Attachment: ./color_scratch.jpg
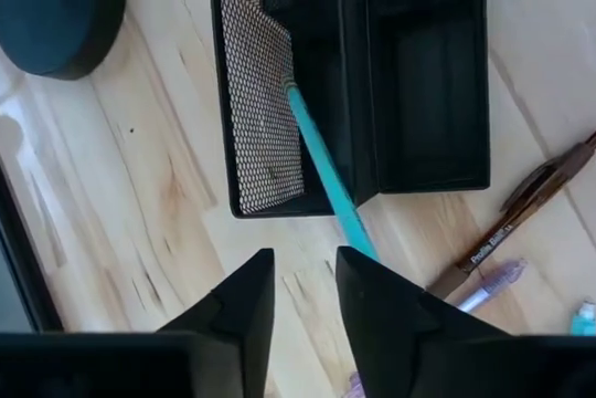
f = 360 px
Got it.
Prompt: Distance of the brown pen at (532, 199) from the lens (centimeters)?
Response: 18.4

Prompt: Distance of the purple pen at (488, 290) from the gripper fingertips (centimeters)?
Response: 14.5

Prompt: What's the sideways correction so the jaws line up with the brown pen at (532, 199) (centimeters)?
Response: right by 12.4

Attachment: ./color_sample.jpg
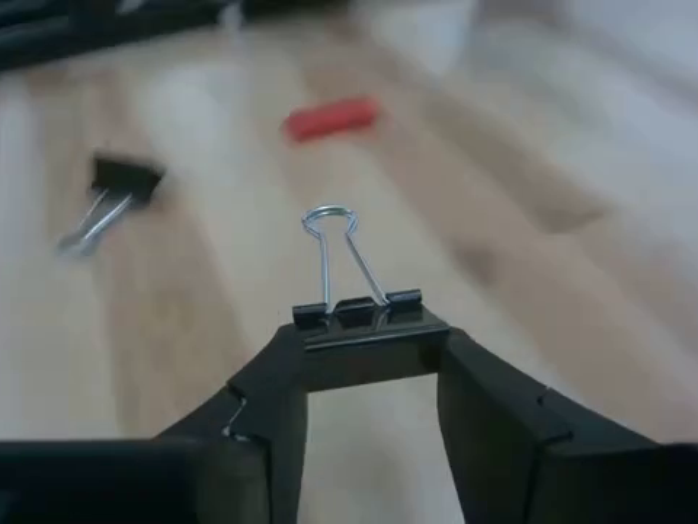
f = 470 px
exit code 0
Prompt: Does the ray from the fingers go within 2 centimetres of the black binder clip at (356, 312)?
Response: yes

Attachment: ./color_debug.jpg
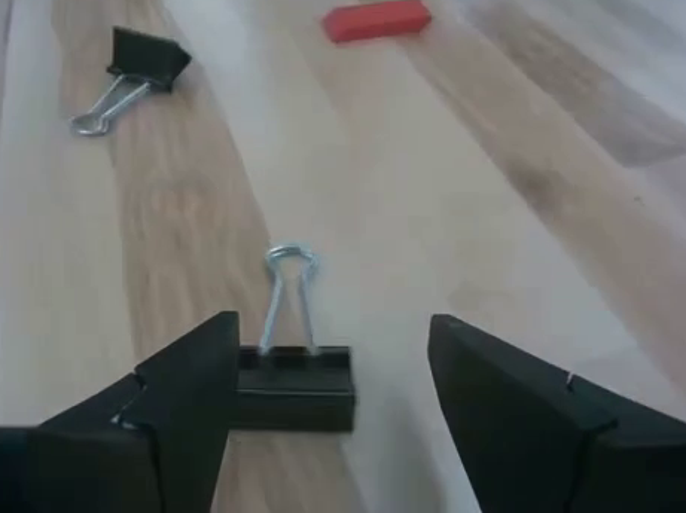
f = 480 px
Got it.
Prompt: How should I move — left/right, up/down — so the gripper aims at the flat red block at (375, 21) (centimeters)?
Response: right by 3.0, up by 7.7

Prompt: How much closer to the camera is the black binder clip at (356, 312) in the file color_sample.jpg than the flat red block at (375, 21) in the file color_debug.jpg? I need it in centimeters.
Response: 11.9

